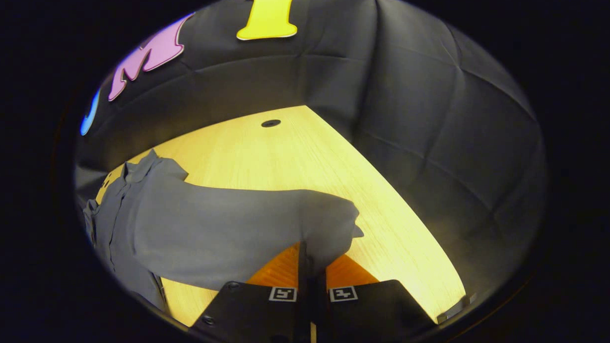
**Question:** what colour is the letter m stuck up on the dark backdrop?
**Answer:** pinkish purple

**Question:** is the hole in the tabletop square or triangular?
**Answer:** round

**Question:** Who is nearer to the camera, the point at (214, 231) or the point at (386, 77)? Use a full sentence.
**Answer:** Comparing the point at (214, 231) and the point at (386, 77), the smaller distance from the camera belongs to the point at (214, 231).

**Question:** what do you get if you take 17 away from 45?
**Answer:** taking 17 away from 45 leaves 28.

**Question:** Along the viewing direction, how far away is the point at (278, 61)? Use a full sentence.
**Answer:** From the look of it, the point at (278, 61) is 13.8 inches from the camera.

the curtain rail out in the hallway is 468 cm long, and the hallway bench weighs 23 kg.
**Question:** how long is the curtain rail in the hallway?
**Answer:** the curtain rail is 468 cm long.

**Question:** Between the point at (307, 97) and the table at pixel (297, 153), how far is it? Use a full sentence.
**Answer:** The distance from the table at pixel (297, 153) to the point at (307, 97) is 12.9 inches.

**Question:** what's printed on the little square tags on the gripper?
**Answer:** they have black and white marker patterns on them.

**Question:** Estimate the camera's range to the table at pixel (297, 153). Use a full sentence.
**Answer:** The distance between the lens and the table at pixel (297, 153) is 10.4 inches.

